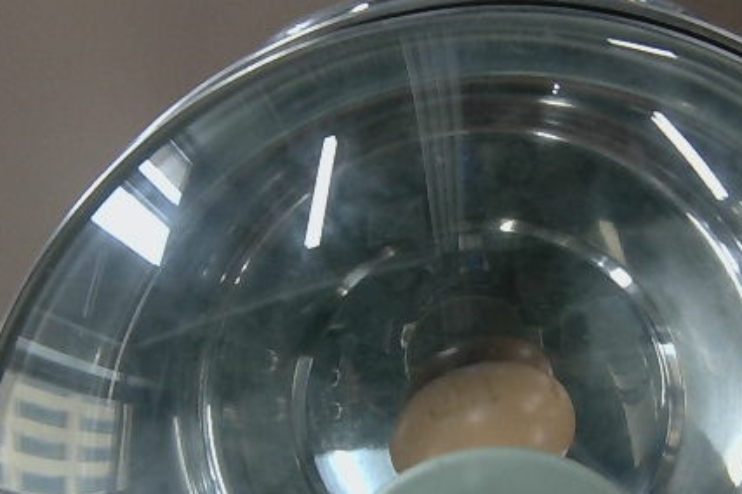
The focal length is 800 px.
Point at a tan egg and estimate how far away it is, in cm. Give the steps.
Position in the image: (492, 402)
Endpoints: (400, 420), (571, 403)
Size in the image = sqrt((571 - 400)^2 + (420 - 403)^2) = 172 px
True size ≈ 5.8 cm
Distance from the camera = focal length * true size / size in the image = 800 * 5.8 / 172 = 27.0 cm
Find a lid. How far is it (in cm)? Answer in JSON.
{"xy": [565, 167], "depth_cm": 24.3}
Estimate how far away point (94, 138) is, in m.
0.301
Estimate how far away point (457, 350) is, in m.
0.274
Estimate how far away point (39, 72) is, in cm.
29.7
